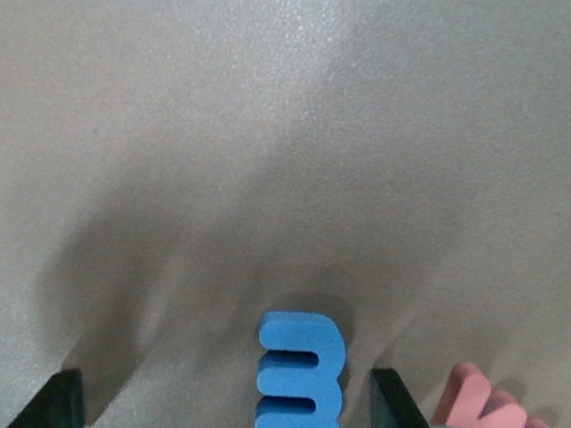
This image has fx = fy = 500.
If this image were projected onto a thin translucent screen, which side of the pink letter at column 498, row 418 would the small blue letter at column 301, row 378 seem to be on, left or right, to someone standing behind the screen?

right

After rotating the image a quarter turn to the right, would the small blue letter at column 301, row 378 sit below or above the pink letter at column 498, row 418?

above

